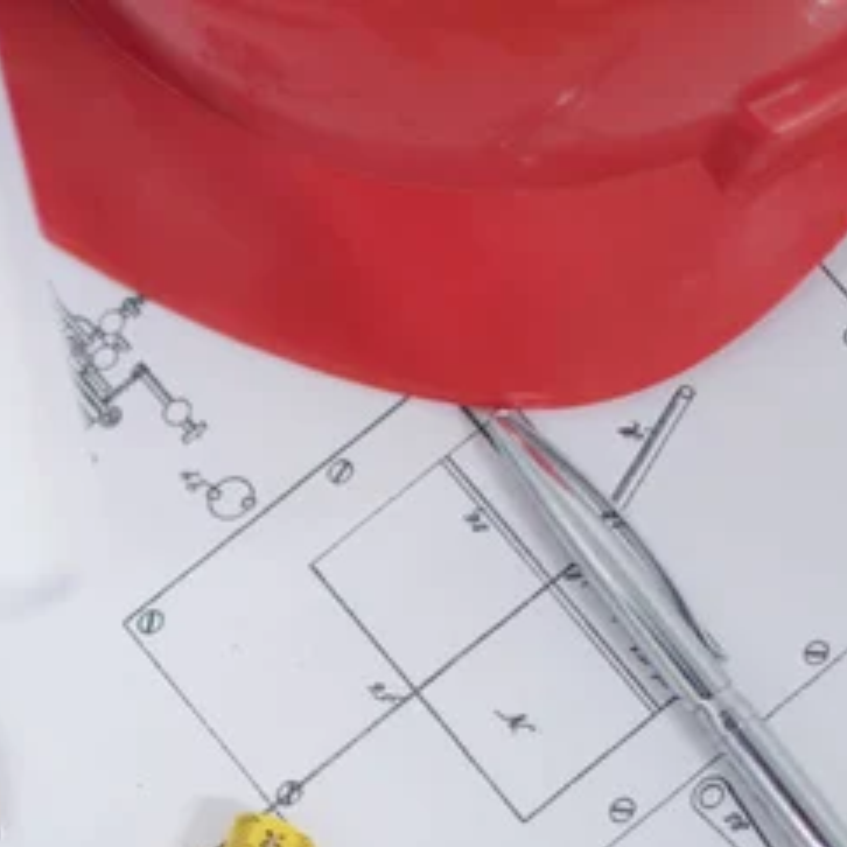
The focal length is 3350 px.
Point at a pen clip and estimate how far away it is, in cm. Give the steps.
Location: (593, 509)
Endpoints: (502, 414), (726, 659)
Span in pixels = √((726 − 502)² + (659 − 414)²) = 332 px
Actual span ≈ 5.8 cm
Distance from the camera = focal length × actual span ÷ span in pixels = 3350 × 5.8 ÷ 332 = 58.5 cm
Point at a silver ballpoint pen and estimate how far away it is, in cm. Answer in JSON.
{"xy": [733, 726], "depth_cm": 57.4}
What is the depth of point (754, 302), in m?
0.574
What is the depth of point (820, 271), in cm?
58.4
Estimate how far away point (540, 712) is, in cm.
58.5
